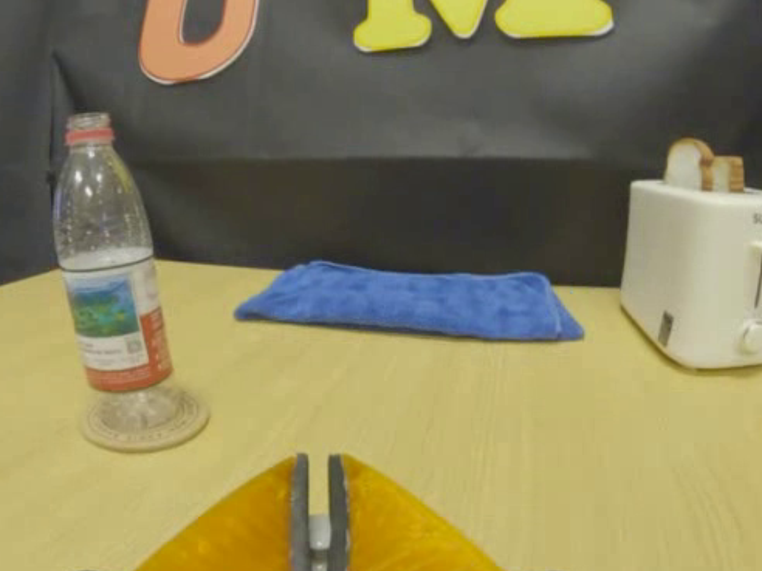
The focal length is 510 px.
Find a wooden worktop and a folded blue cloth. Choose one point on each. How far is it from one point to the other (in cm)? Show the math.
Wooden worktop: at (601, 480), depth ≈ 23.4 cm
Folded blue cloth: at (412, 302), depth ≈ 53.8 cm
Offset across the image ≈ 11.7 cm
Depth offset = 53.8 - 23.4 = 30.4 cm
Distance = sqrt(offset across the image^2 + depth offset^2) = sqrt(11.7^2 + 30.4^2) = 32.6 cm
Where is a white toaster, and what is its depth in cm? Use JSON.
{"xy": [714, 271], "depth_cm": 31.7}
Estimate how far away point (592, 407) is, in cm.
31.8
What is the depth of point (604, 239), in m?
0.59
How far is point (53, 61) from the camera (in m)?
1.07
